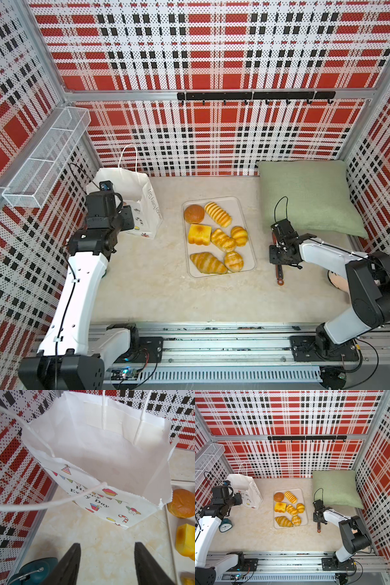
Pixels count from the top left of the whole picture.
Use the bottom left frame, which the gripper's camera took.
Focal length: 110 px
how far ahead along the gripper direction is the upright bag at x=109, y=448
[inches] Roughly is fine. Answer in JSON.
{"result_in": 9}
